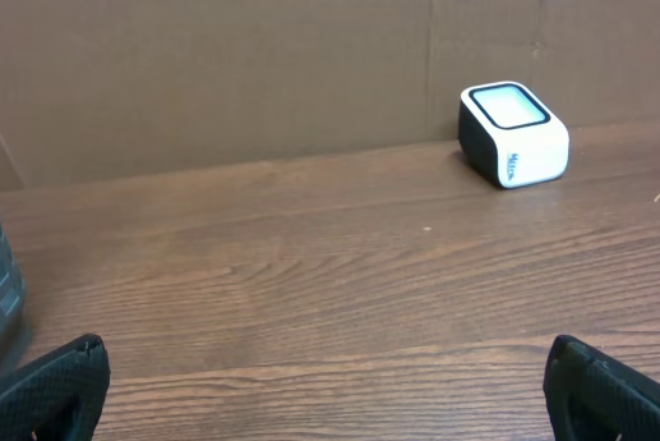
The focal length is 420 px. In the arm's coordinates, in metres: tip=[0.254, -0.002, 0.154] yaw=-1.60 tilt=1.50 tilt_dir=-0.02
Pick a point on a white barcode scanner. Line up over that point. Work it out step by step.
White barcode scanner: pixel (515, 141)
Where the gripper would land: below the image
Error right in the image: about 0.205 m
Error up in the image: about 0.369 m
Image right, in the arm's axes = (cos(yaw), sin(yaw)) = (cos(-1.60), sin(-1.60)) = (-0.029, -1.000)
Image up, in the arm's axes = (-sin(yaw), cos(yaw)) = (1.000, -0.029)
Move = error right * image right + error up * image up = 0.205 * (-0.029, -1.000) + 0.369 * (1.000, -0.029) = (0.363, -0.216) m
Goal = tip + move = (0.254, -0.002) + (0.363, -0.216) = (0.617, -0.218) m
Length of the move = sqrt(0.363^2 + (-0.216)^2) = 0.422 m
Already lined up (within 0.02 m)? 0.422 >= 0.02, so no
